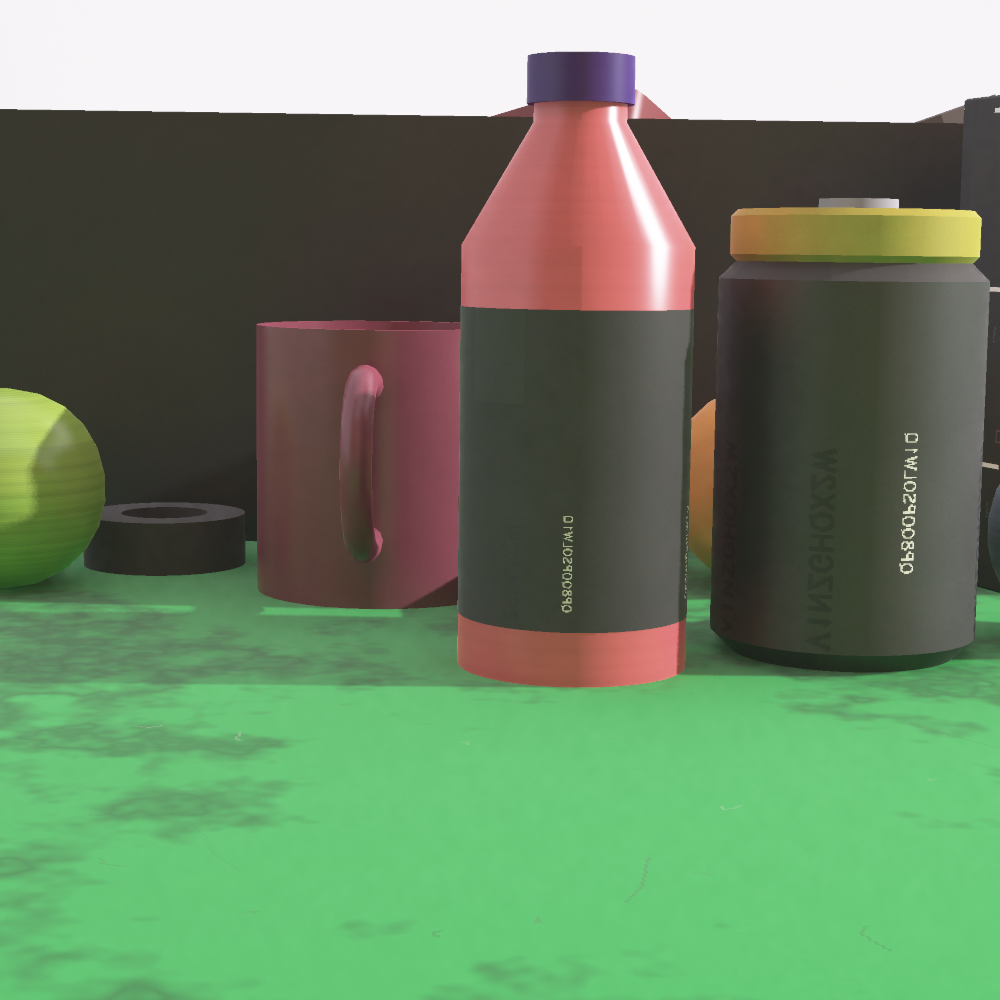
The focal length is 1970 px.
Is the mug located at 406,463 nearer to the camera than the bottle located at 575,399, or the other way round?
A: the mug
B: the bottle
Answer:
B
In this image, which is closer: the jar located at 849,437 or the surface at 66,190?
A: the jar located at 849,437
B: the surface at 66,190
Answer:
A
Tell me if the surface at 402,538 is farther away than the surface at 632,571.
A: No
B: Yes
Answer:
B
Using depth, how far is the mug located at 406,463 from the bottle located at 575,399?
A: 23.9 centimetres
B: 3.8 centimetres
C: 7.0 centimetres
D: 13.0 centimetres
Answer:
D
